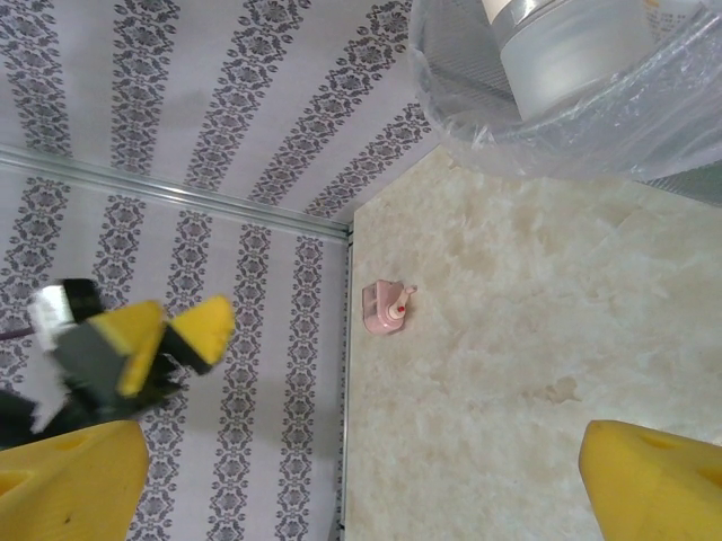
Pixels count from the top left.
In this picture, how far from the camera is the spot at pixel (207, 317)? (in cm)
Looks like 40.3 centimeters.
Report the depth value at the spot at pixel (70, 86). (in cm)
Roughly 65.7 centimeters.
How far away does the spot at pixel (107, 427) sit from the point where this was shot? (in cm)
Looks like 8.5 centimeters.
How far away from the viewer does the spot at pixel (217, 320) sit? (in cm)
It's about 40.1 centimeters away.
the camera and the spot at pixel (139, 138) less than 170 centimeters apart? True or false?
true
